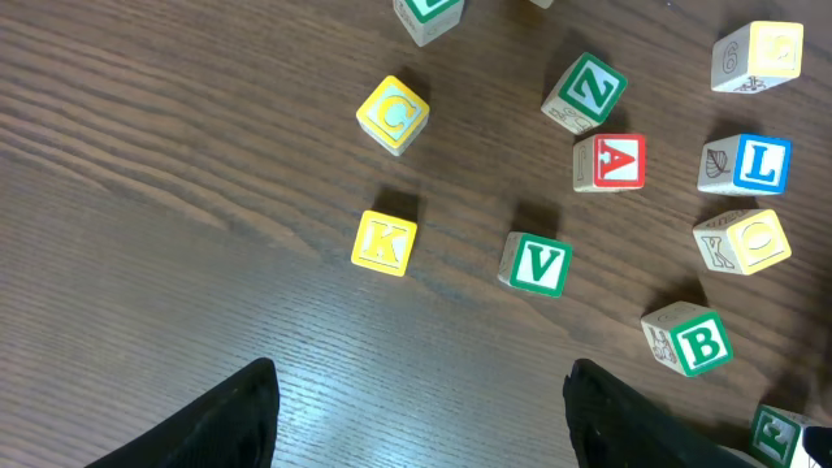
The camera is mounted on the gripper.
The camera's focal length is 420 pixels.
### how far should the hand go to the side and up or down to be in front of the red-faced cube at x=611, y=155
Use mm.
Correction is 106 millimetres to the right and 10 millimetres up.

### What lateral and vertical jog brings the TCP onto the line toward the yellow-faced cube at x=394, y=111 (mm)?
About 13 millimetres to the left and 32 millimetres up.

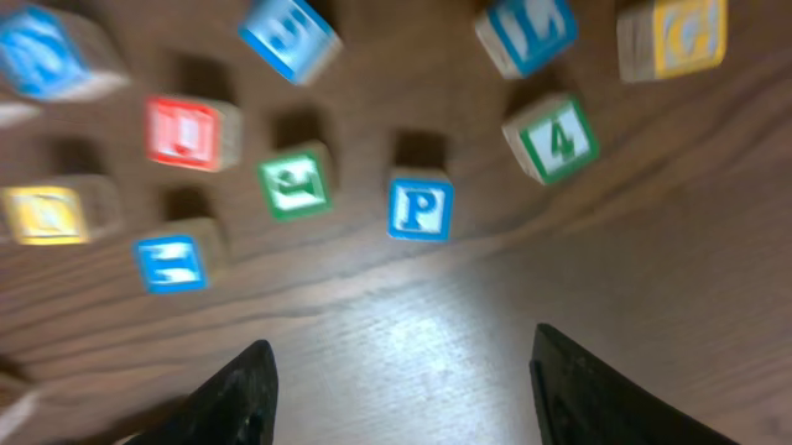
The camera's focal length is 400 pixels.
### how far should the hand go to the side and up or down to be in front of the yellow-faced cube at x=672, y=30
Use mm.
Correction is 121 millimetres to the right and 75 millimetres up.

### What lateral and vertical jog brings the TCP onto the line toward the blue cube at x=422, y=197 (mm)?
About 14 millimetres to the right and 1 millimetre up.

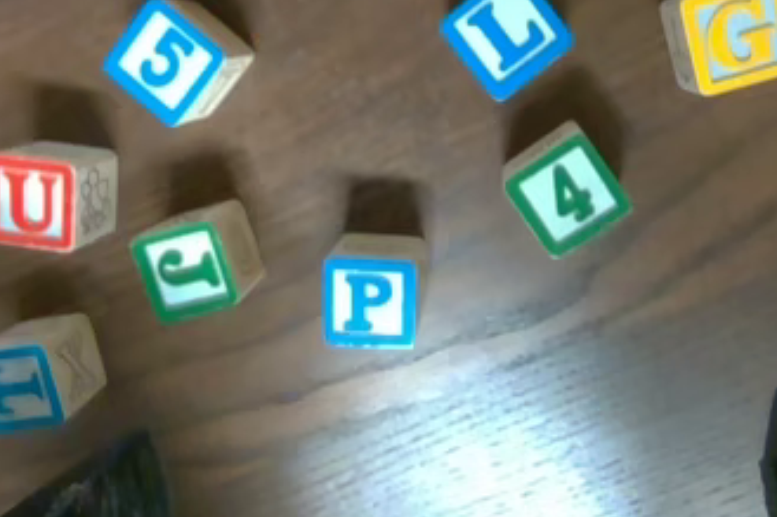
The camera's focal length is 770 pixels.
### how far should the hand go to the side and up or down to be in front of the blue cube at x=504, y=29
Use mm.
Correction is 18 millimetres to the right and 20 millimetres up.

